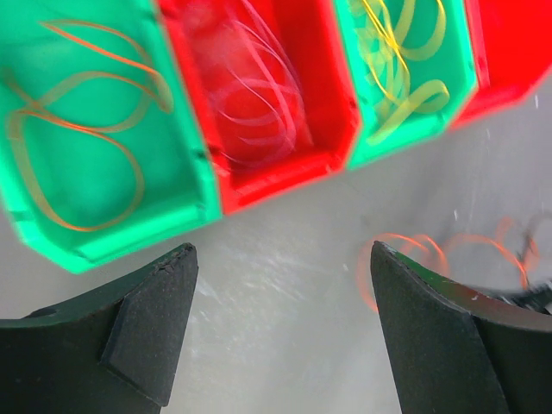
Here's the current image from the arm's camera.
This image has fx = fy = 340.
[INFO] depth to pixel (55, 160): 26.3 centimetres.
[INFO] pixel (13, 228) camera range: 26.2 centimetres.
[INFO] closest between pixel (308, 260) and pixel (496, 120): Pixel (308, 260).
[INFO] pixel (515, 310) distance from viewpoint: 7.5 centimetres.
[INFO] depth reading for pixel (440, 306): 8.1 centimetres.
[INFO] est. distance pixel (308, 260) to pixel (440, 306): 27.3 centimetres.
